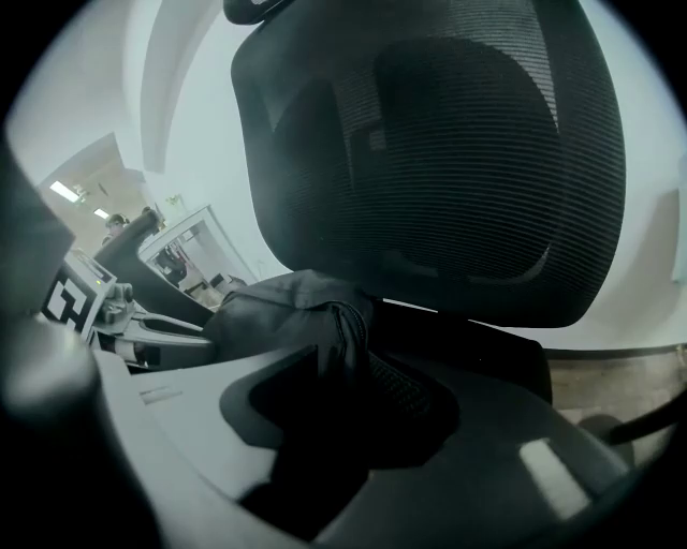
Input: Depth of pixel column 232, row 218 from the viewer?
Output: 64.1 centimetres
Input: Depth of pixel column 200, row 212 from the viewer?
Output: 70.0 centimetres
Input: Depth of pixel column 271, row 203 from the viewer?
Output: 21.9 centimetres
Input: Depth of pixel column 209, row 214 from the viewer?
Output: 74.7 centimetres
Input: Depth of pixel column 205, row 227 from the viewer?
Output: 76.5 centimetres
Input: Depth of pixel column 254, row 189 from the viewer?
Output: 22.2 centimetres
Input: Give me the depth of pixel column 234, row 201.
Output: 54.8 centimetres
